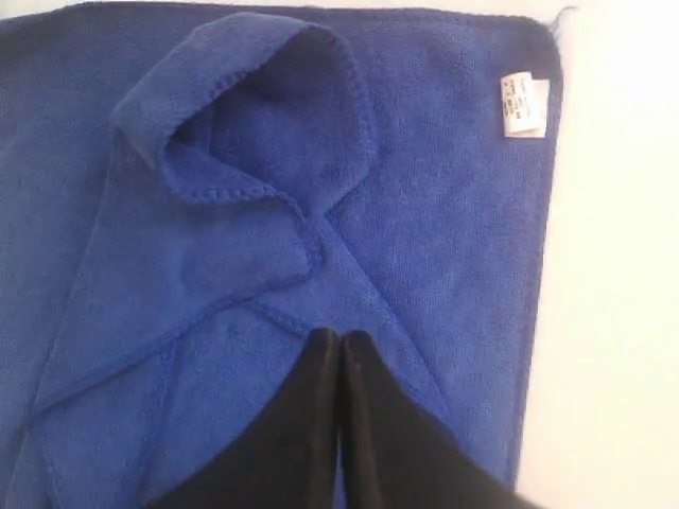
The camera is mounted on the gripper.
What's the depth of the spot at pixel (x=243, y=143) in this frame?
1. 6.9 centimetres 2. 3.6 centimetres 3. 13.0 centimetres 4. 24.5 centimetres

4. 24.5 centimetres

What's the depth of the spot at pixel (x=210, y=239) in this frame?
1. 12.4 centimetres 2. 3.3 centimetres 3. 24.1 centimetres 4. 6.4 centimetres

3. 24.1 centimetres

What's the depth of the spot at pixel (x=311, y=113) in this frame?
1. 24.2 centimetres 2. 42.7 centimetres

1. 24.2 centimetres

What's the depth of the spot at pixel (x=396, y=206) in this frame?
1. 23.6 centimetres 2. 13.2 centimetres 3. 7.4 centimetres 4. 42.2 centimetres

1. 23.6 centimetres

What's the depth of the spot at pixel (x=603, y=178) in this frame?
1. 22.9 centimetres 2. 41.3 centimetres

1. 22.9 centimetres

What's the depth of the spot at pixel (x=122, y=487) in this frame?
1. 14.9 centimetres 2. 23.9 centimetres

2. 23.9 centimetres

